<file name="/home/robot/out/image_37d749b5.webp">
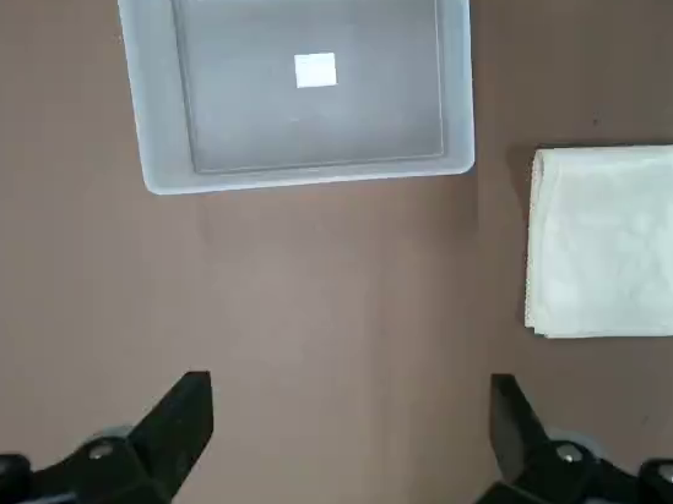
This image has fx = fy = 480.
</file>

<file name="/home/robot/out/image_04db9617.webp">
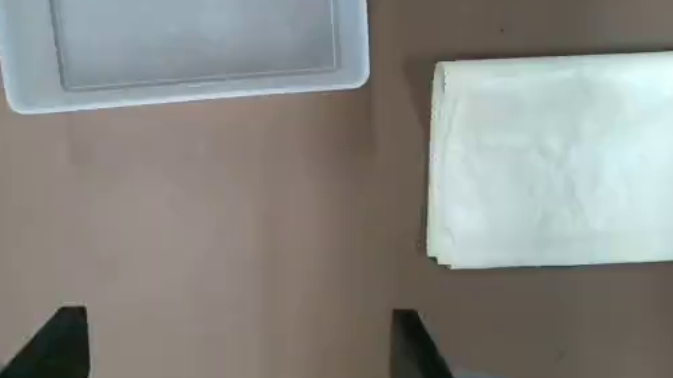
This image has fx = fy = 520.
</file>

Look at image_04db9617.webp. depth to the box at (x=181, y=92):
485 mm
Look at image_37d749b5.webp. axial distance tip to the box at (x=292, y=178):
330 mm
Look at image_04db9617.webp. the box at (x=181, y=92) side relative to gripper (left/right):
left
